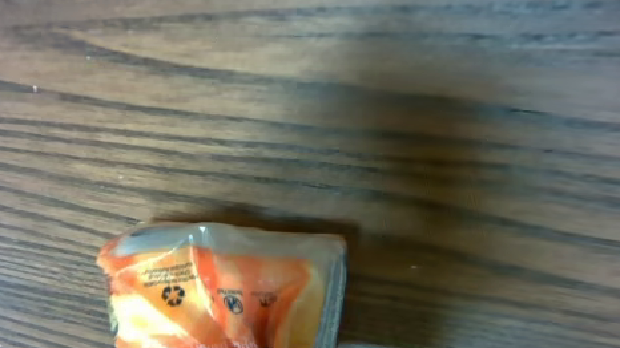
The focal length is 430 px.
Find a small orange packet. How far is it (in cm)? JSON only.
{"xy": [226, 292], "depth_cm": 9.6}
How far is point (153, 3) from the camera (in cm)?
10.0
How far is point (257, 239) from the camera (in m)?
0.099
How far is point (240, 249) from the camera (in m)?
0.097
